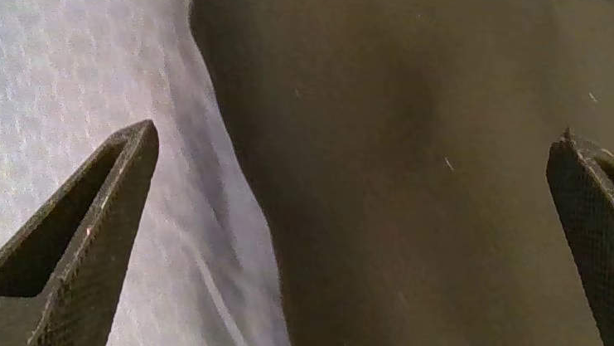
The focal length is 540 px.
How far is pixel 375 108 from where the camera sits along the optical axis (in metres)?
0.178

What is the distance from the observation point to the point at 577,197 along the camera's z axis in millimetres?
111

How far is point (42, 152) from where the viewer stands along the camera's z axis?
16.5 cm

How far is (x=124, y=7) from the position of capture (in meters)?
0.176

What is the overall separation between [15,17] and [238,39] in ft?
0.229

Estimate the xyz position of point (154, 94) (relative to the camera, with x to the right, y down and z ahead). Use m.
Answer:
(-0.051, -0.026, 0.177)

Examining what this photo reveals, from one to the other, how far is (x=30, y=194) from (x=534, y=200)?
0.174 m

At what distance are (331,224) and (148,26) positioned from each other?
0.292 feet

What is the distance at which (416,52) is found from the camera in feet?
0.601

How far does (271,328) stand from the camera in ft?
0.589

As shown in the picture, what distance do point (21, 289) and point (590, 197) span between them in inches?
4.07

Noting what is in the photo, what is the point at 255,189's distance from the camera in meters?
0.178

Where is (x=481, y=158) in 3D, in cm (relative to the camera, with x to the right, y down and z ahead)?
(6.3, -0.5, 19.4)

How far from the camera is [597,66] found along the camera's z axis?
0.216m

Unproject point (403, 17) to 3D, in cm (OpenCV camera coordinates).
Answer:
(3.2, -5.3, 18.2)

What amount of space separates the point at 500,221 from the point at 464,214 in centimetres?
1.6

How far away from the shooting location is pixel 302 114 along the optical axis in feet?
0.560
